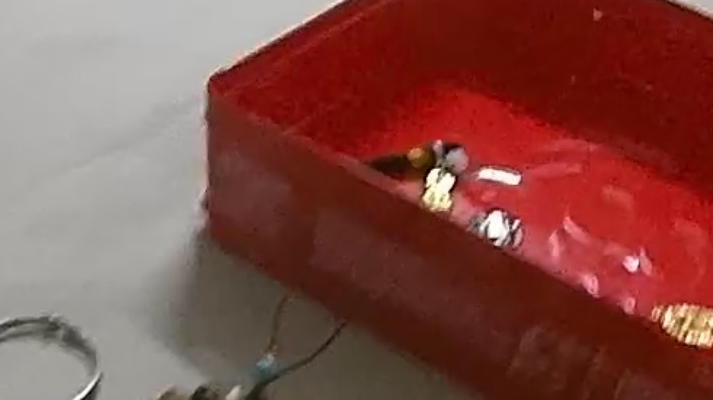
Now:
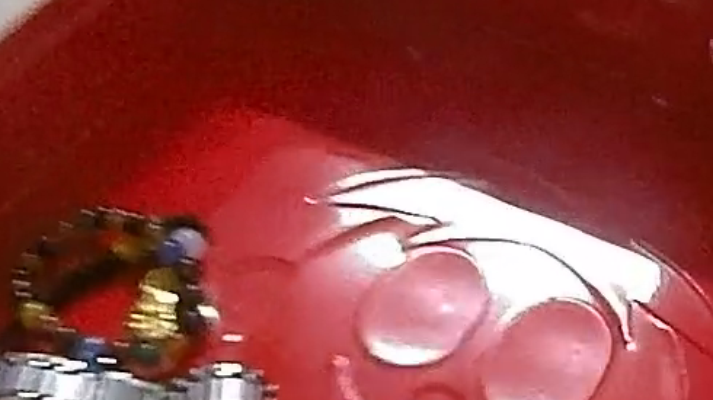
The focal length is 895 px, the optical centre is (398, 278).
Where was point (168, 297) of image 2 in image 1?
[440, 183]
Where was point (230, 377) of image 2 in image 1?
[497, 227]
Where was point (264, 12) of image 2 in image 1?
[473, 32]
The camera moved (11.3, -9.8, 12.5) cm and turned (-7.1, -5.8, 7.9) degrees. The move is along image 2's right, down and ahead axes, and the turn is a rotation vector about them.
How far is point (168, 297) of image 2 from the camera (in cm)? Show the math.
In image 1: (440, 183)
Lens distortion: small
Without the rotation = (440, 183) rotated by (7.1, 5.8, -7.9) degrees = (512, 56)
Shift in x = 512 − 168 = 344 px
Pixels from centre = 512 − 398 = 114 px
Depth = (focal length × move right − pixels from centre × move ahead) / shift = (895 × 11.3 − 114 × 12.5) / 344 = (10113.5 − 1425) / 344 = 8688.5 / 344 = 25.3 cm
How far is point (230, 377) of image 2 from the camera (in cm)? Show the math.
In image 1: (497, 227)
Lens distortion: small
Without the rotation = (497, 227) rotated by (7.1, 5.8, -7.9) degrees = (576, 93)
Shift in x = 576 − 230 = 346 px
Pixels from centre = 576 − 398 = 178 px
Depth = (focal length × move right − pixels from centre × move ahead) / shift = (895 × 11.3 − 178 × 12.5) / 346 = (10113.5 − 2225) / 346 = 7888.5 / 346 = 22.8 cm
